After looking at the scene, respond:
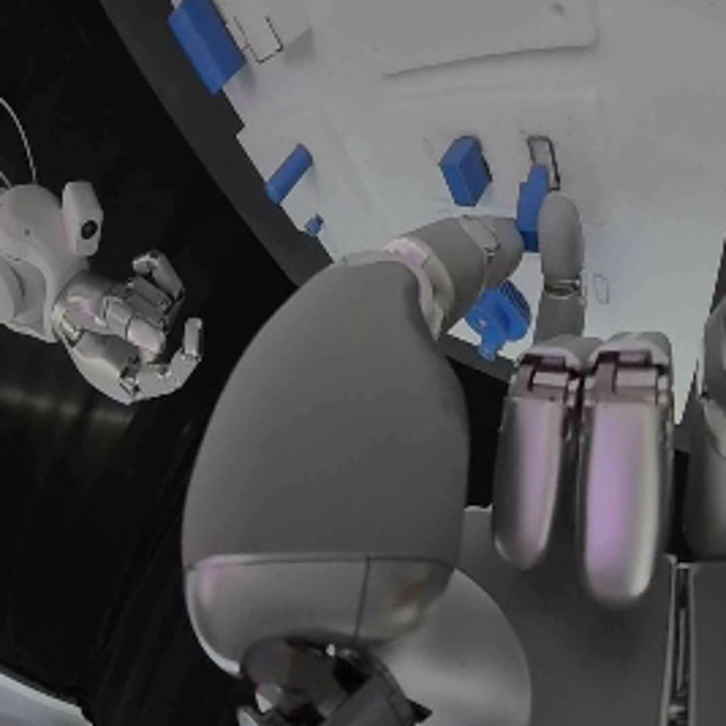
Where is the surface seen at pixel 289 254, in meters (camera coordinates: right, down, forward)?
(-0.110, -0.123, 0.544)

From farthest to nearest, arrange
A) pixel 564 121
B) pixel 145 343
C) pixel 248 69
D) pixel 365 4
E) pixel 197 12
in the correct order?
pixel 145 343
pixel 248 69
pixel 197 12
pixel 365 4
pixel 564 121

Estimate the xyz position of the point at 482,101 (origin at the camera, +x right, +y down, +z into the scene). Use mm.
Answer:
(45, -85, 130)

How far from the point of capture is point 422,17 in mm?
119

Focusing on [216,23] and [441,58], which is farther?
[216,23]

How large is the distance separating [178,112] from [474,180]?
0.47 meters

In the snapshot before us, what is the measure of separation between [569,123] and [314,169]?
200 mm

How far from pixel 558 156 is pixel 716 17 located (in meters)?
0.07

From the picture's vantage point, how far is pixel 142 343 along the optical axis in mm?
324

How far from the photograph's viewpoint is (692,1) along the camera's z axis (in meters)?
0.05

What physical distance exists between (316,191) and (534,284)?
178 mm

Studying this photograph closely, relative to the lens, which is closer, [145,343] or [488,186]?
[488,186]

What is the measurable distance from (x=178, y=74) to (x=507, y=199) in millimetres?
420

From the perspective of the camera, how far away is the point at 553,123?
0.372ft

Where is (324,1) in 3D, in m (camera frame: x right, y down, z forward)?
(-0.029, -0.141, 0.154)

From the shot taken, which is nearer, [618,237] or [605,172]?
[605,172]

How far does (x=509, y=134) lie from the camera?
0.13 meters

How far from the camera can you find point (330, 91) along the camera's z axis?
200 mm

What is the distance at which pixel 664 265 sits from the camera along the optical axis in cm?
12.5

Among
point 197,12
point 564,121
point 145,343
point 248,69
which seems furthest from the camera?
point 145,343

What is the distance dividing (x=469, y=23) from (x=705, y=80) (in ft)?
0.28

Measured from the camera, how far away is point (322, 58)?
18.5cm

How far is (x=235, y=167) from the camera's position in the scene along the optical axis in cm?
44.4
